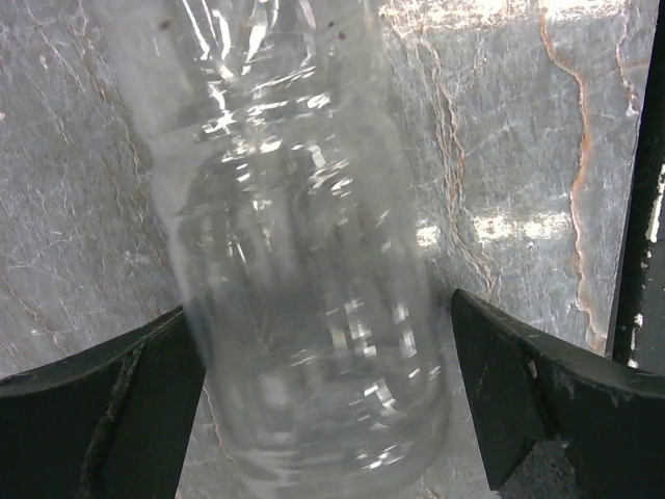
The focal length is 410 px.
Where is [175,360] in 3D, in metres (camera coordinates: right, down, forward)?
(-0.045, 0.030, 0.113)

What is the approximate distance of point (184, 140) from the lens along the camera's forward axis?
0.449 feet

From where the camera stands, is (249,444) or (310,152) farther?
(249,444)

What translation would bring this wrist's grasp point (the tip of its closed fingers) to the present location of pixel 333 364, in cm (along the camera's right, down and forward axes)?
(0.0, 2.4, 0.3)

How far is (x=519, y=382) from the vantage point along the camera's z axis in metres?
0.096

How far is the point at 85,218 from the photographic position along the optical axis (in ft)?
0.500

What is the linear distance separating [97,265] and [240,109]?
0.085 metres

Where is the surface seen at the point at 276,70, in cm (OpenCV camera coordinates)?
(-2.0, -5.8, 12.9)

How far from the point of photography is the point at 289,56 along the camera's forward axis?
0.128 metres

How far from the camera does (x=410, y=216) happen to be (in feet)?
0.472

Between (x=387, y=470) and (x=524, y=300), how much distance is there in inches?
3.50

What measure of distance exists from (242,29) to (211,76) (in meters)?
0.017

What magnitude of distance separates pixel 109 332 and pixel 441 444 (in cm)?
14.5

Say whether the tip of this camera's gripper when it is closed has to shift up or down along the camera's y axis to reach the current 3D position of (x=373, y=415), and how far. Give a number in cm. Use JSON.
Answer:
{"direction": "down", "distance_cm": 4.5}

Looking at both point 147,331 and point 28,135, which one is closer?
point 147,331

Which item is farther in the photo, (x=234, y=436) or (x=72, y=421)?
(x=234, y=436)

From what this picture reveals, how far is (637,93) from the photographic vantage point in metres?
0.128

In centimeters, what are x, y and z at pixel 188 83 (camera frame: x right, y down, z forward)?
(-4.9, -5.5, 13.2)

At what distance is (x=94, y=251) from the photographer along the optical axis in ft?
0.511

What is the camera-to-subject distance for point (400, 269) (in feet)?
0.482

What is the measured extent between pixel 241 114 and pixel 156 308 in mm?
84

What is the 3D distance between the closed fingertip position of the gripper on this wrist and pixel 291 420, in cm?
5.0

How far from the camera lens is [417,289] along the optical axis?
150 millimetres

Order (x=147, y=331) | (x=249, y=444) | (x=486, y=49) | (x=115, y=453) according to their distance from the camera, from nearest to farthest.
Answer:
(x=115, y=453), (x=147, y=331), (x=486, y=49), (x=249, y=444)

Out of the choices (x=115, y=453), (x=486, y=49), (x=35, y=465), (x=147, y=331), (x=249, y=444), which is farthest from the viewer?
(x=249, y=444)

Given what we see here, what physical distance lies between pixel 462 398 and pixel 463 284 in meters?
0.050

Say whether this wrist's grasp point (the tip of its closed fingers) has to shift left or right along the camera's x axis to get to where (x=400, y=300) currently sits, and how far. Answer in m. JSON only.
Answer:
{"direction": "right", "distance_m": 0.024}
